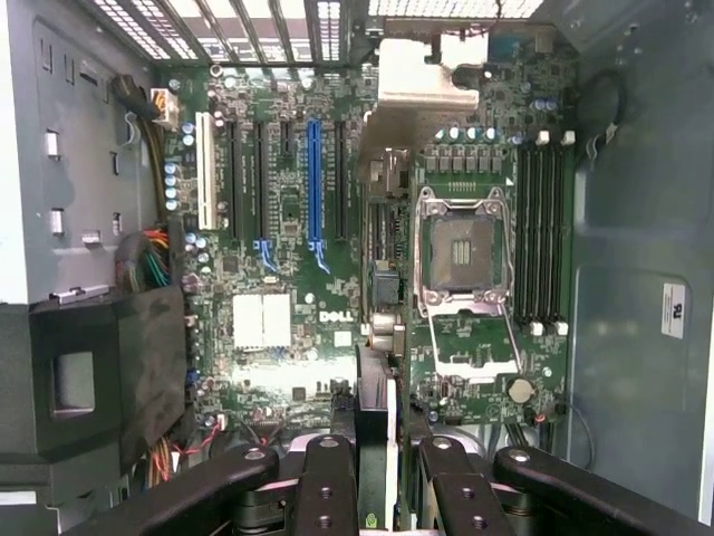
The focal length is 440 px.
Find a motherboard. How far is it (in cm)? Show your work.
Location: (308, 262)
Endpoints: (185, 243), (568, 224)
Size in pixels = sqrt((568 - 185)**2 + (243 - 224)**2) = 383 px
True size ~ 30.3 cm
Depth = focal length * true size / size in pixels = 440 * 30.3 / 383 = 34.8 cm
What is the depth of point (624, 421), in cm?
29.0
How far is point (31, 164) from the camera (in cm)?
20.5
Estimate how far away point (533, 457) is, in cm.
9.9
